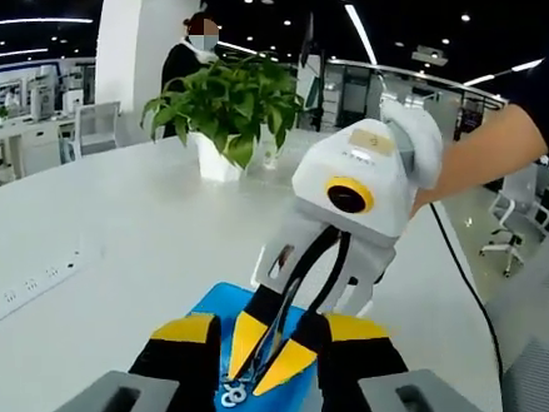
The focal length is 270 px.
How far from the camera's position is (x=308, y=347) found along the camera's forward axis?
0.473 feet

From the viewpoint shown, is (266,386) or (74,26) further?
(74,26)

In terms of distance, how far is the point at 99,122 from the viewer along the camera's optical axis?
1.969 metres

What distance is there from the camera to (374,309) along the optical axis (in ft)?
1.010

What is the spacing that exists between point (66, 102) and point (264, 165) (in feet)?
10.454

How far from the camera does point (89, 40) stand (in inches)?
138.18

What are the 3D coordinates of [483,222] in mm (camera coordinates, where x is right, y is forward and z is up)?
(2500, 2427, -220)

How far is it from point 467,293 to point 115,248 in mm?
571

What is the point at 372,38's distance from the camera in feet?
13.476

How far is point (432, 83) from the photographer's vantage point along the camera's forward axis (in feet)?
14.328

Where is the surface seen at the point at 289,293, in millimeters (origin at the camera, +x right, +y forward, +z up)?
(10, 167, -58)

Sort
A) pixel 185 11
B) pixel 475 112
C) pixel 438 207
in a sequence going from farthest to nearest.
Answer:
pixel 475 112 > pixel 185 11 > pixel 438 207

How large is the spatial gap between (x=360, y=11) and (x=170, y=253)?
181.05 inches

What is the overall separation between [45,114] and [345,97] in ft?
16.950

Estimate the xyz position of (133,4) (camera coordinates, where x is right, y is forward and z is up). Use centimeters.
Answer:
(-168.7, 213.8, 241.5)

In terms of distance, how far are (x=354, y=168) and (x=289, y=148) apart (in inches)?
41.66

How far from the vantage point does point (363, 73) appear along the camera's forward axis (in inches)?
183.37

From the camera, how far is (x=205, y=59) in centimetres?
141.3

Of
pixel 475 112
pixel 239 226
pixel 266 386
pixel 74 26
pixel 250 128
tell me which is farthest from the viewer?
pixel 475 112

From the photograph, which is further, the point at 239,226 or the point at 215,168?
the point at 215,168

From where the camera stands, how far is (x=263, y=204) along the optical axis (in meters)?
0.576

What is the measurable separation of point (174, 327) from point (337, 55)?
5843mm

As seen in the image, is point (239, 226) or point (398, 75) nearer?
point (239, 226)
